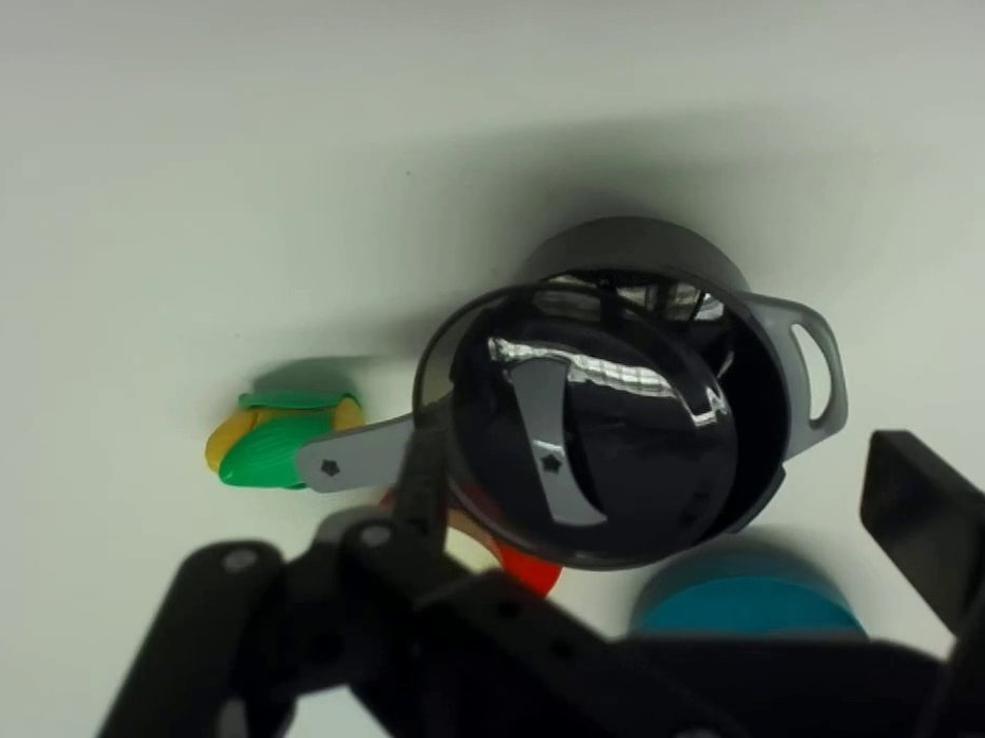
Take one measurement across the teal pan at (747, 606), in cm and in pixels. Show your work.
Actual size: about 9.2 cm
Edges: (643, 591), (842, 594)
Size in pixels = sqrt((842 - 643)^2 + (594 - 591)^2) = 199 px
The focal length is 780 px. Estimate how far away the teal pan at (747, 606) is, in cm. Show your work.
Distance from the camera = focal length * actual size / size in pixels = 780 * 9.2 / 199 = 36.1 cm
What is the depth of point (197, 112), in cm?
32.8
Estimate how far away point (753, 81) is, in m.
0.30
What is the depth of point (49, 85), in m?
0.33
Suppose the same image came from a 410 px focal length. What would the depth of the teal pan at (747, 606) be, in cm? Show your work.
Distance from the camera = focal length * actual size / size in pixels = 410 * 9.2 / 199 = 19.0 cm
